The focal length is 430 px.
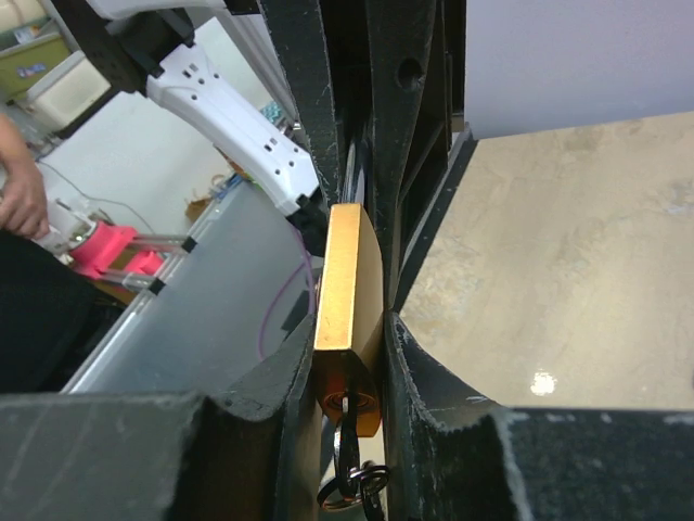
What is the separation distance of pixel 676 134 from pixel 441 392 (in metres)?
0.550

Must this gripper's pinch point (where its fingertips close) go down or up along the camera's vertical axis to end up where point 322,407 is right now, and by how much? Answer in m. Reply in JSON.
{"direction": "down", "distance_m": 0.018}

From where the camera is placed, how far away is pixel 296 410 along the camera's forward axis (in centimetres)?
7.3

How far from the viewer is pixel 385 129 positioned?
0.457 ft

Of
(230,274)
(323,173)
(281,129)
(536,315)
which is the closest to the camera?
(323,173)

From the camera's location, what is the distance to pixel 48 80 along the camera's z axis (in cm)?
193.6

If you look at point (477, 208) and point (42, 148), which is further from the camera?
point (42, 148)

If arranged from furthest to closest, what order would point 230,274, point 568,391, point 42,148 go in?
1. point 42,148
2. point 230,274
3. point 568,391

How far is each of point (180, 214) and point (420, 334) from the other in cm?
219.1

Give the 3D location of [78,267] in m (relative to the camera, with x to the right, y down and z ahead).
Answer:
(-0.657, 0.001, 1.002)

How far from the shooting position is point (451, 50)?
0.153 meters

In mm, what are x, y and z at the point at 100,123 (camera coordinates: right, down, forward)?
(-1237, -696, 2043)

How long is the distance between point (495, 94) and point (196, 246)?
63.2cm

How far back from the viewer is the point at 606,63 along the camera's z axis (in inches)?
20.13

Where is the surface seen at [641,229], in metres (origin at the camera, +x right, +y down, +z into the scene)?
(0.285, -0.037, 0.421)

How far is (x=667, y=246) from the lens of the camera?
0.396m

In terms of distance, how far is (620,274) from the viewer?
0.402 meters

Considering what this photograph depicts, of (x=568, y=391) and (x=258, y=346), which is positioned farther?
(x=258, y=346)

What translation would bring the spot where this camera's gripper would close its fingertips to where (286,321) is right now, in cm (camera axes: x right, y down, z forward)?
(-9.4, 5.8, 44.3)

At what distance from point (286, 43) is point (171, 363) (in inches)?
24.88

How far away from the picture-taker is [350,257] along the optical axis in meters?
0.101

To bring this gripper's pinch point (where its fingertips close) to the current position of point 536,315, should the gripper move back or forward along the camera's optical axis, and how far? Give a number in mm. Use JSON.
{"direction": "forward", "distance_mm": 270}

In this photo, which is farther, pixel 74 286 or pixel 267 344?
pixel 74 286

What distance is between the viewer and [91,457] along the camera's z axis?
0.032m

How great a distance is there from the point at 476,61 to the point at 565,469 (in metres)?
0.652

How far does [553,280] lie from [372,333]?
0.383m

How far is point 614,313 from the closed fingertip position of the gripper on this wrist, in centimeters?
33.2
